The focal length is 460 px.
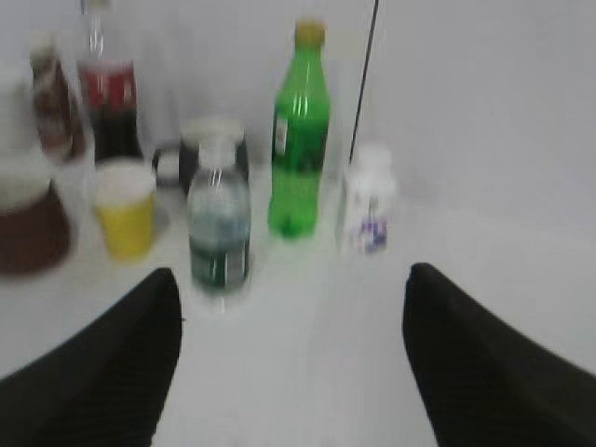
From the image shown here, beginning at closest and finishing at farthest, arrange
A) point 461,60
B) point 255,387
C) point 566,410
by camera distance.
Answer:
point 566,410, point 255,387, point 461,60

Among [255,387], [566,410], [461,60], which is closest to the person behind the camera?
[566,410]

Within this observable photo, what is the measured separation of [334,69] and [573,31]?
0.26 metres

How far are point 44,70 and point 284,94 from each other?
33.7 cm

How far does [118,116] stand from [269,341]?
0.34m

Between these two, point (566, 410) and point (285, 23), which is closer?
point (566, 410)

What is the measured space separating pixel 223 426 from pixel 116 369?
314mm

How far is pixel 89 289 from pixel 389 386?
308 mm

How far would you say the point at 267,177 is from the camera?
0.64m

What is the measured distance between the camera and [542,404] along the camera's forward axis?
66 mm

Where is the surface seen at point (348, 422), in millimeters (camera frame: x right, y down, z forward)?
(39, 172, 368)

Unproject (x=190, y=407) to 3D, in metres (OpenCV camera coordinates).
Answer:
(-0.089, 0.163, 0.372)

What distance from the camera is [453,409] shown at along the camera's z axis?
9.1 centimetres

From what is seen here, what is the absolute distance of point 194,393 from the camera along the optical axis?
38.2 cm

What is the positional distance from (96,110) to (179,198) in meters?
0.14

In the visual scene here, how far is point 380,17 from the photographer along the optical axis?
53.5 cm

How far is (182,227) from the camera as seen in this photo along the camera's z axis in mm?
545

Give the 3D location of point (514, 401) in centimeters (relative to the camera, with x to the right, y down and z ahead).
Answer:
(3.3, 3.0, 7.1)

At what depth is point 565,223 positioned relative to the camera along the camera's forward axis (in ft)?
1.97

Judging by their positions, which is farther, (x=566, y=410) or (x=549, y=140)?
(x=549, y=140)

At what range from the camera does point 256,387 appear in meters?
0.39

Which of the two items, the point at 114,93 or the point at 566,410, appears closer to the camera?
the point at 566,410

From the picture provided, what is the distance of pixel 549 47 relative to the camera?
19.73 inches
